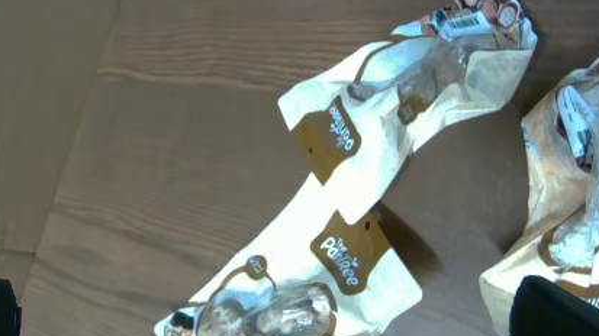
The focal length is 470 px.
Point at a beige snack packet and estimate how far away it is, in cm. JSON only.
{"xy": [425, 80], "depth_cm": 38.8}
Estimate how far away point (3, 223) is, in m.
0.57
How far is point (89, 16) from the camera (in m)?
0.64
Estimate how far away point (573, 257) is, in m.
0.29
